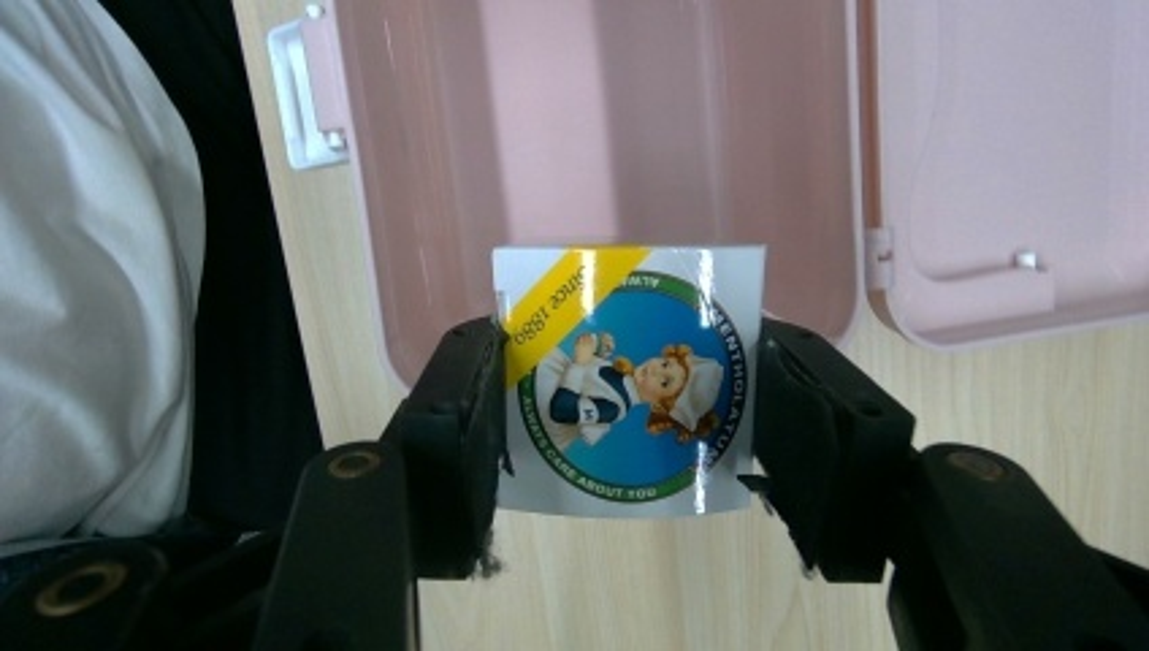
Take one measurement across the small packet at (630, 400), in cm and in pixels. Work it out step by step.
True size ≈ 4.5 cm
Edges: (630, 248), (630, 516)
Size in pixels = 516 − 248 = 268 px
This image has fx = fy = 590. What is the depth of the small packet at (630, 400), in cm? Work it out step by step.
Depth = focal length × true size / size in pixels = 590 × 4.5 / 268 = 9.9 cm
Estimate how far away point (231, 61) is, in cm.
34.3
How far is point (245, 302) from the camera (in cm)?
37.1
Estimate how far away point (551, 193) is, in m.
0.303
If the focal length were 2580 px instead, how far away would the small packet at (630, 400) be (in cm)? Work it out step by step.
Depth = focal length × true size / size in pixels = 2580 × 4.5 / 268 = 43.3 cm
